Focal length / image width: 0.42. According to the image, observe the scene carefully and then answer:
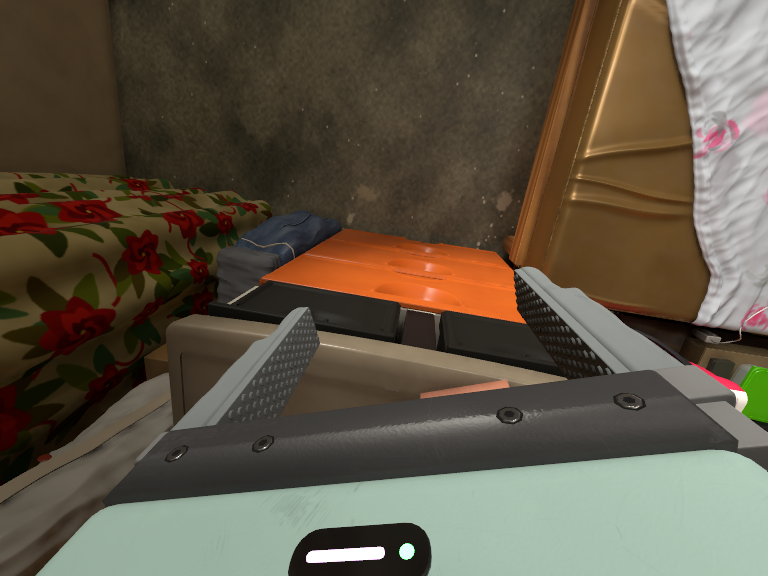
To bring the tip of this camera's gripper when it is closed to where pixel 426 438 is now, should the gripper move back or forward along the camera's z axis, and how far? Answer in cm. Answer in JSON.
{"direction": "back", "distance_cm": 12.2}

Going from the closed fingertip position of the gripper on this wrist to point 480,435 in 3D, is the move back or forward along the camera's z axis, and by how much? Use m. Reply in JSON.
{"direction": "back", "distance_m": 0.124}

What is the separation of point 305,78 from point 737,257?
1.424 metres

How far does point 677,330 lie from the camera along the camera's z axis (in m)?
1.046

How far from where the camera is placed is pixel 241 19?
1224mm

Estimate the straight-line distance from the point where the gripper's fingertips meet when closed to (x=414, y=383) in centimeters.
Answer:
28.7

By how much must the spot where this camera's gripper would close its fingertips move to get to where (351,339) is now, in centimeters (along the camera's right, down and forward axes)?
(-6.0, 6.0, 28.6)

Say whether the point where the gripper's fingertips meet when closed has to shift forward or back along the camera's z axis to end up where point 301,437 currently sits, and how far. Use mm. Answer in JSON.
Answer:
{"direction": "back", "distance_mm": 114}

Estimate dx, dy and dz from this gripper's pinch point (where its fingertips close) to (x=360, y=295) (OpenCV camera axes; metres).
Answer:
(-0.060, 0.003, 0.467)

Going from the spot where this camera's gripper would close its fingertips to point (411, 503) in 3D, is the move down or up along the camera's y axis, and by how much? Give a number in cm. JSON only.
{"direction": "down", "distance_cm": 2.1}

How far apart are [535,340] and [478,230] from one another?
85.7 cm

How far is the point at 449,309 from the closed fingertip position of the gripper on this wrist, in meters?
0.469

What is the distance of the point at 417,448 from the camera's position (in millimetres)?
61

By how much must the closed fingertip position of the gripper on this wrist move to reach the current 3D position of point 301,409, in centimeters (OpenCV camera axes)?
(-13.3, 16.3, 30.0)

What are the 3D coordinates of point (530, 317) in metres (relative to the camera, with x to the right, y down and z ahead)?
(0.068, 0.014, 0.156)

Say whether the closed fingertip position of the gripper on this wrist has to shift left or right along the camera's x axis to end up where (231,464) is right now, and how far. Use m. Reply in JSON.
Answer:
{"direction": "left", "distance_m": 0.045}

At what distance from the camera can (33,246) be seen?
562 millimetres

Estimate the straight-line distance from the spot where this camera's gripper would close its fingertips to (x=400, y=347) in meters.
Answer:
0.291

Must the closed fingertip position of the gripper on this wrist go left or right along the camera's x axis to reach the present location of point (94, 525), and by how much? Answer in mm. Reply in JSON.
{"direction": "left", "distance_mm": 65}

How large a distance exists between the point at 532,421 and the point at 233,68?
63.03 inches
